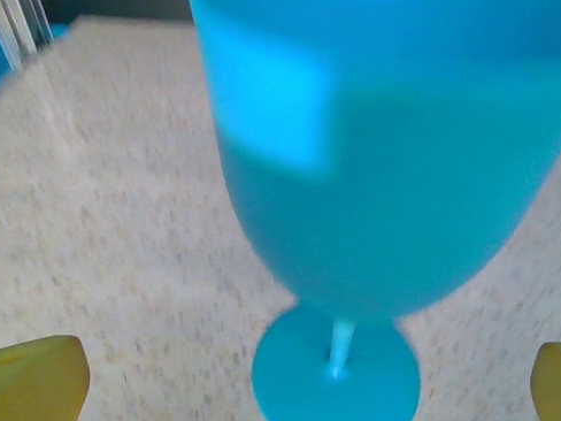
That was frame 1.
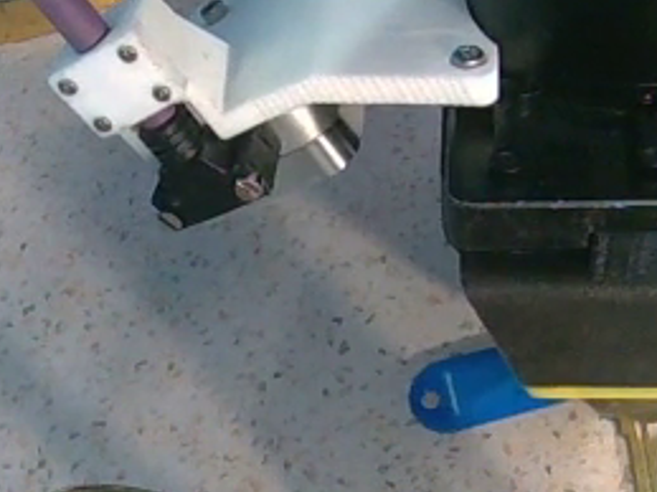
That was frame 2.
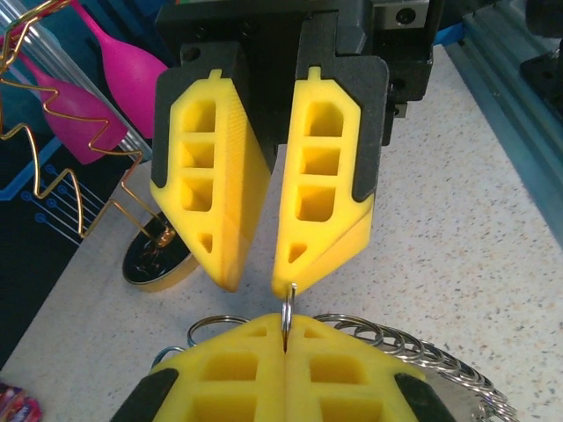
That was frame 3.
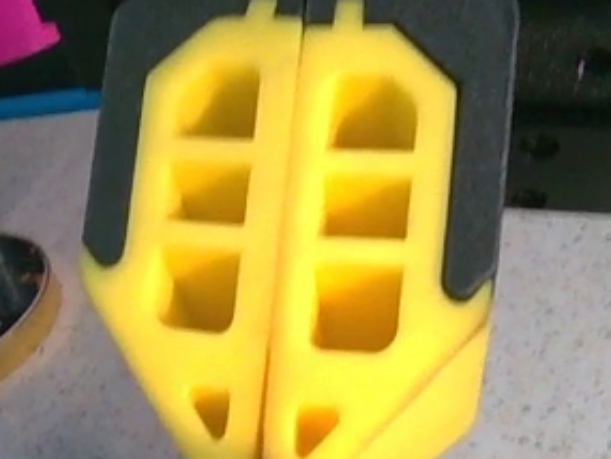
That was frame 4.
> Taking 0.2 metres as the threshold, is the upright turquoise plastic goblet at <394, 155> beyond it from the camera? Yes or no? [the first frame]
no
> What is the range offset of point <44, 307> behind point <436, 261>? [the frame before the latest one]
0.259 metres
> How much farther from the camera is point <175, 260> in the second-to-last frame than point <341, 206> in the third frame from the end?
0.128 metres
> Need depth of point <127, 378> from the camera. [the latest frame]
0.424 metres
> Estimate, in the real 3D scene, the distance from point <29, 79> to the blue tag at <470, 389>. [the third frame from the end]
0.236 metres
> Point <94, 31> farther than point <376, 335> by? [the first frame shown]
0.250 metres
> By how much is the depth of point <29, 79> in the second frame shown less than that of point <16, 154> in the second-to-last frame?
0.197 metres
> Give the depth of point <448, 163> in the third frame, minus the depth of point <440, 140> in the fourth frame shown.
0.269 metres
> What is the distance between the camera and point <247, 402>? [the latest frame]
0.095 metres
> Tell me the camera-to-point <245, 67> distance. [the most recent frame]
0.107 metres
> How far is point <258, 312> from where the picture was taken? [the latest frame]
0.098 metres
